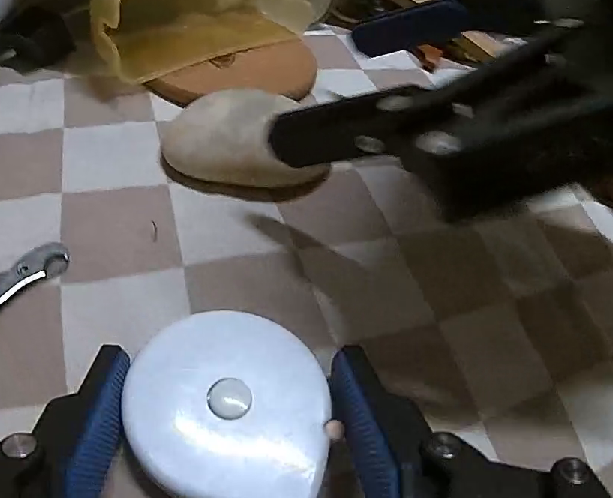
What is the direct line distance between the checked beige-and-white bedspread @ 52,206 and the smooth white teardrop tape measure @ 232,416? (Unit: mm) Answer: 97
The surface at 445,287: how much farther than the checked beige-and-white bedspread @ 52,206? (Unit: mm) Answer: 24
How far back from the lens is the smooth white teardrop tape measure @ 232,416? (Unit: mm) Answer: 102
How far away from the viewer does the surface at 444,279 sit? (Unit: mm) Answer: 168
